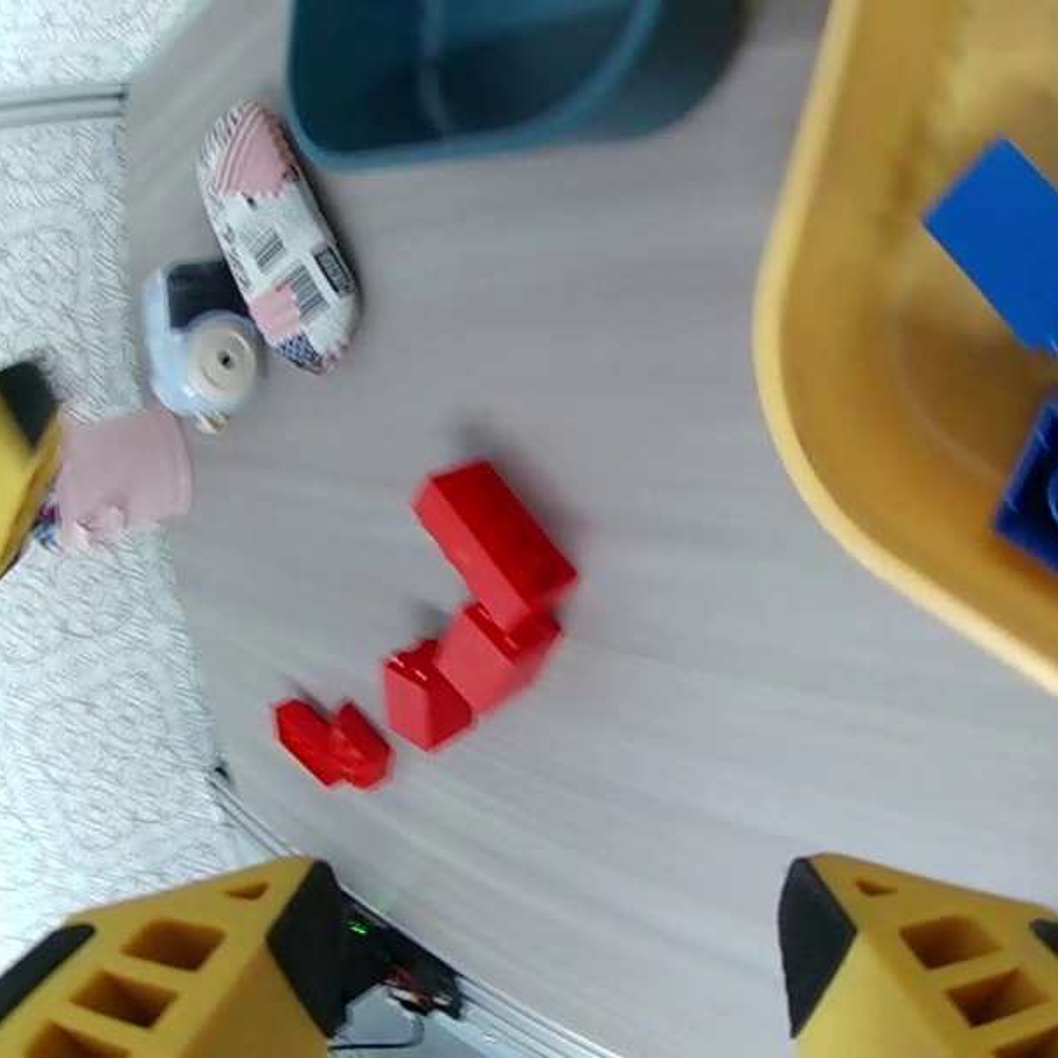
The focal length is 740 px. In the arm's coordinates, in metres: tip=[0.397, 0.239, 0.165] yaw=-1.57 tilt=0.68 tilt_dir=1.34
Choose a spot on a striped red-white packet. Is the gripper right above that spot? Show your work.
Striped red-white packet: at (279, 237)
Going straight down, the gripper lands at: (900, 568)
Gap right in the image: about -0.273 m
Gap up in the image: about 0.111 m
Image right, in the arm's axes = (cos(yaw), sin(yaw)) = (cos(-1.57), sin(-1.57)) = (0.001, -1.000)
Image up, in the arm's axes = (-sin(yaw), cos(yaw)) = (1.000, 0.001)
Move = gap right * image right + gap up * image up = -0.273 * (0.001, -1.000) + 0.111 * (1.000, 0.001) = (0.111, 0.273) m
Target = tip + move = (0.397, 0.239) + (0.111, 0.273) = (0.508, 0.512) m
Length of the move = sqrt(0.111^2 + 0.273^2) = 0.295 m
Lined up (within 0.02 m)? 0.295 >= 0.02, so no
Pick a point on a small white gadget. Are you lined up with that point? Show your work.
Small white gadget: at (204, 359)
Going straight down, the gripper lands at: (900, 568)
Gap right in the image: about -0.342 m
Gap up in the image: about 0.054 m
Image right, in the arm's axes = (cos(yaw), sin(yaw)) = (cos(-1.57), sin(-1.57)) = (0.001, -1.000)
Image up, in the arm's axes = (-sin(yaw), cos(yaw)) = (1.000, 0.001)
Move = gap right * image right + gap up * image up = -0.342 * (0.001, -1.000) + 0.054 * (1.000, 0.001) = (0.054, 0.342) m
Target = tip + move = (0.397, 0.239) + (0.054, 0.342) = (0.451, 0.581) m
Length of the move = sqrt(0.054^2 + 0.342^2) = 0.346 m
Lined up (within 0.02 m)? 0.346 >= 0.02, so no
